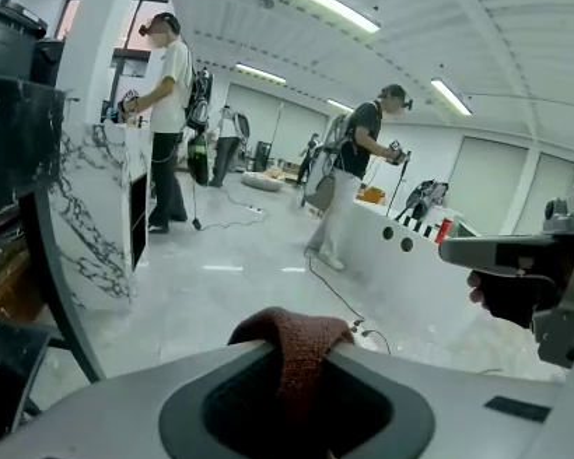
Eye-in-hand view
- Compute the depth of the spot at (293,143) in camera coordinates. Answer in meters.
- 5.664 m.
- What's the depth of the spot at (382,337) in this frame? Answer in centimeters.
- 112.5 cm.
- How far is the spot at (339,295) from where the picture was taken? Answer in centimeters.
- 144.3 cm.
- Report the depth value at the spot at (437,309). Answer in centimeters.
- 121.5 cm.
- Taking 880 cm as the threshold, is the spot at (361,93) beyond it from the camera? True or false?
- False.
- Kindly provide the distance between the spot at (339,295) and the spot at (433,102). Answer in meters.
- 4.595 m.
